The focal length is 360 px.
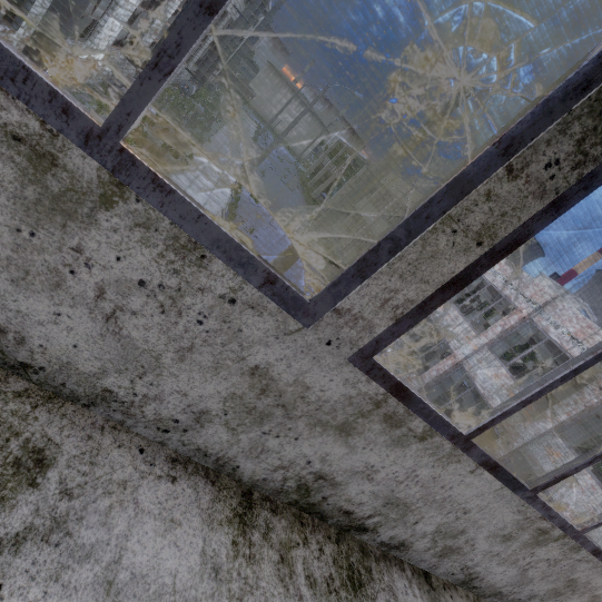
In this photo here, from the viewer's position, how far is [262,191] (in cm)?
2737

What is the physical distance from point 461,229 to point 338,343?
0.55m

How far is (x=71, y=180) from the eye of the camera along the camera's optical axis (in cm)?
93

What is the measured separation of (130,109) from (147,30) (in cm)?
2154

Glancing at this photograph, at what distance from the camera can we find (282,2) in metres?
36.8

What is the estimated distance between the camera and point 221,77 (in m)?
40.1

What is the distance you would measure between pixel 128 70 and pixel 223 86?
3955 cm

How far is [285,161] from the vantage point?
5186 centimetres

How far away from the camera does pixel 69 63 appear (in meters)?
13.3

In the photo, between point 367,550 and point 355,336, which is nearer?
point 355,336

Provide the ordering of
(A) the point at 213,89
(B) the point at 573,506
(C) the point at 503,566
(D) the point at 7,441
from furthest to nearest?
1. (A) the point at 213,89
2. (B) the point at 573,506
3. (C) the point at 503,566
4. (D) the point at 7,441

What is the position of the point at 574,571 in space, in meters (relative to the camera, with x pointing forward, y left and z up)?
(2.50, -1.93, -1.90)

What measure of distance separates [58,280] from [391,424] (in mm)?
1328

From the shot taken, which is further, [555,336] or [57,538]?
[555,336]

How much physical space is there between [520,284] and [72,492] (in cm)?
1888

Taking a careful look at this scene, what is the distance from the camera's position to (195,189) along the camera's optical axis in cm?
1722

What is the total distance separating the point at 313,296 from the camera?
46.7 inches

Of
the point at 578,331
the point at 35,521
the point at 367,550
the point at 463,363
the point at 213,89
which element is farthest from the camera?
the point at 213,89

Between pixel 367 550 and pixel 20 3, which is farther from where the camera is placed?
pixel 20 3

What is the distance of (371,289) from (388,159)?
7717 millimetres

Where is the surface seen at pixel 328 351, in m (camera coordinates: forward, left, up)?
(1.29, -0.10, -0.18)

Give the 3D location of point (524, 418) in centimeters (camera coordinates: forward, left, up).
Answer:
(1288, -821, -430)

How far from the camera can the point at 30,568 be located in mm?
982
